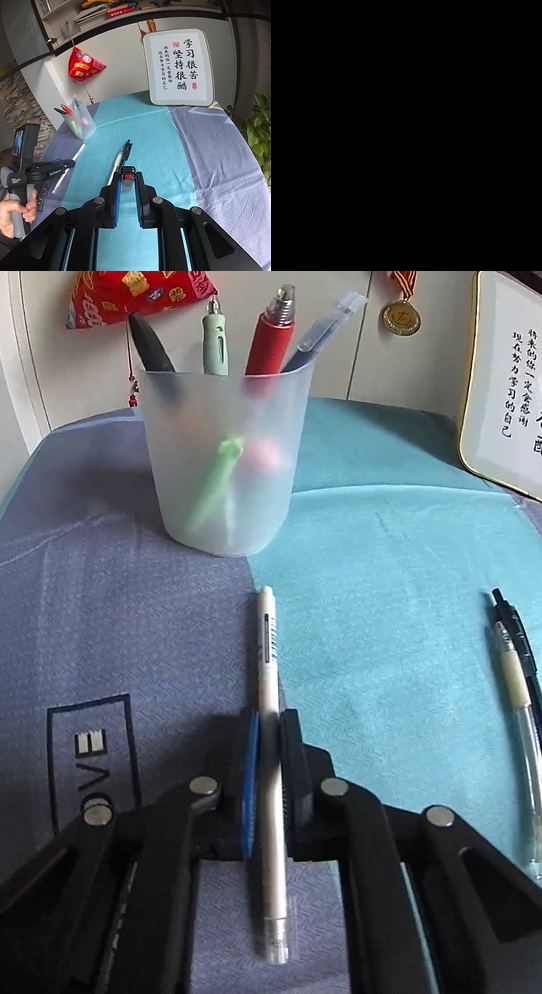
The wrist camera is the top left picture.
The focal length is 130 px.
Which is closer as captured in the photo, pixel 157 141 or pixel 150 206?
pixel 150 206

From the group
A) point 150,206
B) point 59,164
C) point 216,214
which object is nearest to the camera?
point 150,206

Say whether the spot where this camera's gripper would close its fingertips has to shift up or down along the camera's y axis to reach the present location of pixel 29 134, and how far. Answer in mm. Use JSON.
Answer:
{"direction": "up", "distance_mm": 47}

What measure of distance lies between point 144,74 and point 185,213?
0.684 metres

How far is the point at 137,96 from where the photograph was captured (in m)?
0.469

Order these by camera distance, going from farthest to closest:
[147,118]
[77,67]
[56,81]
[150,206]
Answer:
[56,81], [77,67], [147,118], [150,206]

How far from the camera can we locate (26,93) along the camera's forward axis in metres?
0.717

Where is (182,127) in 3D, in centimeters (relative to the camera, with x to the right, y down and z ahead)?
(11.0, -1.8, 28.5)

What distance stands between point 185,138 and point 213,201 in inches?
5.70

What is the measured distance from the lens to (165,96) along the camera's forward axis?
359 millimetres

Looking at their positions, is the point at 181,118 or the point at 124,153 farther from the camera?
the point at 181,118

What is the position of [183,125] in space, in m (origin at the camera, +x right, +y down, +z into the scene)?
(0.115, -0.024, 0.290)

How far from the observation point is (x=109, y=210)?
6.8 cm

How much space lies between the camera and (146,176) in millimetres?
219

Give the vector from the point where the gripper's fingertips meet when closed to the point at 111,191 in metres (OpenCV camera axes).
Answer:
(-0.009, -0.004, -0.042)

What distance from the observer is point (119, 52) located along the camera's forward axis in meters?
0.559

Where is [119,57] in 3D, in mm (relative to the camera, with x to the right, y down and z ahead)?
(-74, -406, 576)

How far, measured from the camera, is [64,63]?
0.581m

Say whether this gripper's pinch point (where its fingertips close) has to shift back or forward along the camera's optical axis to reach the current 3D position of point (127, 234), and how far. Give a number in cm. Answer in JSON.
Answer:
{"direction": "forward", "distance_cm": 2.1}

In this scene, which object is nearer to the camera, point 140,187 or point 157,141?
point 140,187

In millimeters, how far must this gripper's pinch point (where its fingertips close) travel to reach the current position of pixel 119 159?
132

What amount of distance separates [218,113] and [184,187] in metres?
0.224

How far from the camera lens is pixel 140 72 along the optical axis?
0.632 metres

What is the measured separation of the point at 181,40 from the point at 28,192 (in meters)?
0.513

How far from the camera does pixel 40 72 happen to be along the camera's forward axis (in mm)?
542

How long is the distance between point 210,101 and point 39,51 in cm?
82.4

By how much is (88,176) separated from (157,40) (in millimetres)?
413
